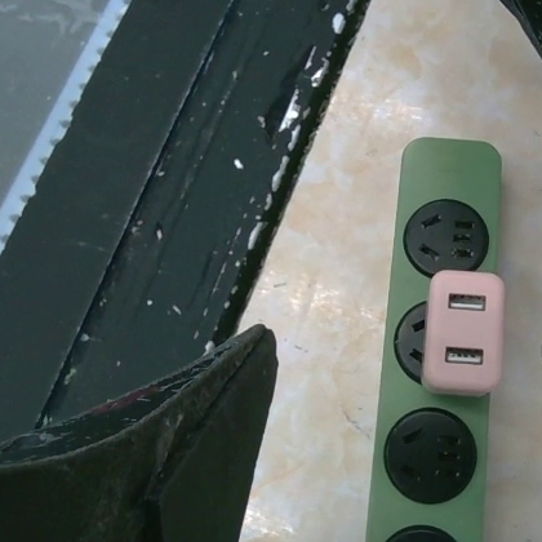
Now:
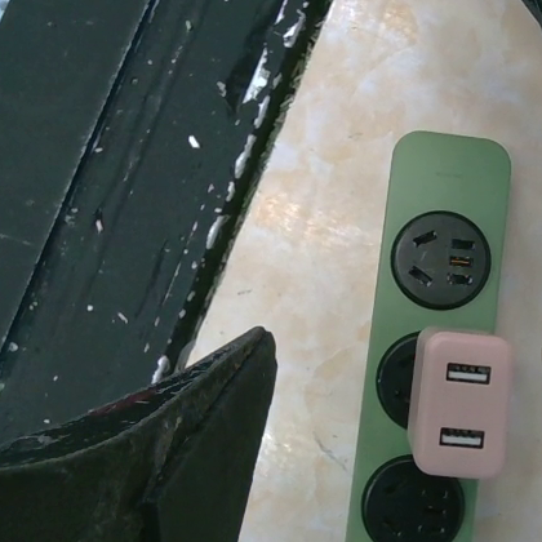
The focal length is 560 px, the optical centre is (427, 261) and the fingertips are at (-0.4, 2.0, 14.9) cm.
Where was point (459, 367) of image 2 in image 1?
[459, 298]
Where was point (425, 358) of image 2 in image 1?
[432, 293]
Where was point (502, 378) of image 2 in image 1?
[495, 305]
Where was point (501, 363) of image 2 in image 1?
[494, 292]
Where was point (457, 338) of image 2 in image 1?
[457, 275]
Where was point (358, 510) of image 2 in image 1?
[380, 463]
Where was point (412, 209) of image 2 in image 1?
[419, 199]
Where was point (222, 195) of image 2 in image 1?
[262, 205]
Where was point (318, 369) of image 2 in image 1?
[343, 349]
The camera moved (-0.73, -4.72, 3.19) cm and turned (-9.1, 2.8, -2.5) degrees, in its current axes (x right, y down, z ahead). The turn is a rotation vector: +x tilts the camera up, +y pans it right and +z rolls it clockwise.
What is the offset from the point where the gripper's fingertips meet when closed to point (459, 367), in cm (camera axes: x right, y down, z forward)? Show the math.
Same point in image 1: (459, 298)
Lens distortion: small
Without the rotation = (459, 298) rotated by (9.1, -2.8, 2.5) degrees = (432, 210)
Parallax in y = 210 − 367 = -157 px
Pixels from centre = 210 − 261 = -51 px
Depth = (focal length × move down − pixels from centre × move ahead) / parallax = (560 × (-4.72) − (-51) × 3.19) / (-157) = (-2643.2 − (-162.69)) / (-157) = -2480.51 / (-157) = 15.8 cm
Right of the camera = (x − centre x) × depth / focal length = (459 − 427) × 15.8 / 560 = 0.9 cm
Down from the camera = (y − centre y) × depth / focal length = (367 − 261) × 15.8 / 560 = 3.0 cm
Offset = (right, down, depth) − fingertips = (0.9, 3.0, 15.8) − (-0.4, 2.0, 14.9) = (1.3, 1.0, 0.9) cm
Between the fingers? maybe
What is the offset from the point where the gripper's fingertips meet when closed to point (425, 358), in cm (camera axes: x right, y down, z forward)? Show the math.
Same point in image 1: (432, 293)
Lens distortion: small
Without the rotation = (432, 293) rotated by (9.1, -2.8, 2.5) degrees = (405, 203)
Parallax in y = 203 − 358 = -155 px
Pixels from centre = 203 − 261 = -58 px
Depth = (focal length × move down − pixels from centre × move ahead) / parallax = (560 × (-4.72) − (-58) × 3.19) / (-155) = (-2643.2 − (-185.02)) / (-155) = -2458.18 / (-155) = 15.9 cm
Right of the camera = (x − centre x) × depth / focal length = (425 − 427) × 15.9 / 560 = -0.1 cm
Down from the camera = (y − centre y) × depth / focal length = (358 − 261) × 15.9 / 560 = 2.8 cm
Offset = (right, down, depth) − fingertips = (-0.1, 2.8, 15.9) − (-0.4, 2.0, 14.9) = (0.3, 0.8, 1.0) cm
Between the fingers? maybe
